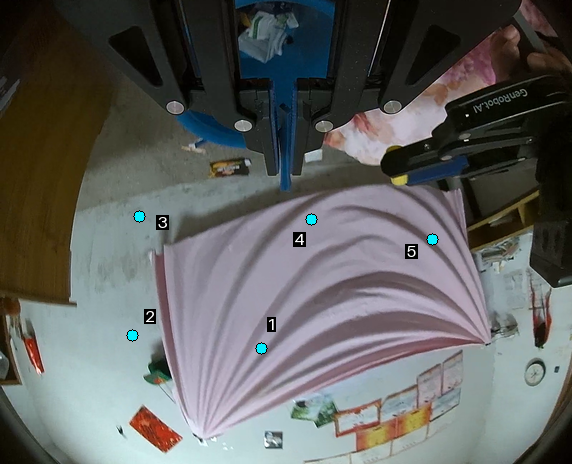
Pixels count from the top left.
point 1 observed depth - 88.3 cm.
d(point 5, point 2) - 171.2 cm.
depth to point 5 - 98.8 cm.
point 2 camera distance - 87.7 cm.
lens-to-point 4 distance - 101.7 cm.
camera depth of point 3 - 108.7 cm.
